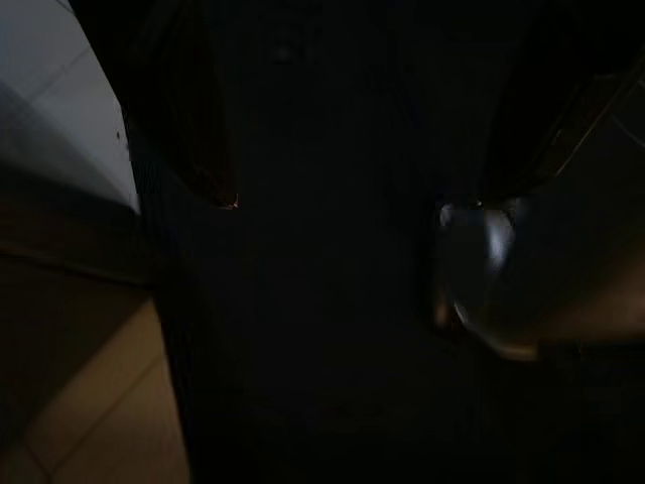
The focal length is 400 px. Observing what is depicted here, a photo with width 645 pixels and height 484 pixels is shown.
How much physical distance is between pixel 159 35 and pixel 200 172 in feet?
0.098

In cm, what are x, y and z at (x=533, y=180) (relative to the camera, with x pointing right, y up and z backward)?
(4.7, 1.5, -8.8)

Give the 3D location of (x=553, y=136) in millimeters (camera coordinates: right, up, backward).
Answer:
(44, 22, -76)

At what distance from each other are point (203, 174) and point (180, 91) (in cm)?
2.2

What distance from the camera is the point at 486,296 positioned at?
28.8cm

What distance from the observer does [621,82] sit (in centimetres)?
6.4

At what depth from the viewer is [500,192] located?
0.323 ft

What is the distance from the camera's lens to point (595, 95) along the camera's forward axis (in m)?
0.067

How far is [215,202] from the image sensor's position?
100 millimetres

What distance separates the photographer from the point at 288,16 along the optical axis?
83.6cm

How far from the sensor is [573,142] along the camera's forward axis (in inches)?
2.99

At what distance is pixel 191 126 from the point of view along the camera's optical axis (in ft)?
0.247

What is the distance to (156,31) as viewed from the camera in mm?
62

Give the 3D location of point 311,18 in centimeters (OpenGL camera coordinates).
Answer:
(-2.4, 48.4, -83.2)
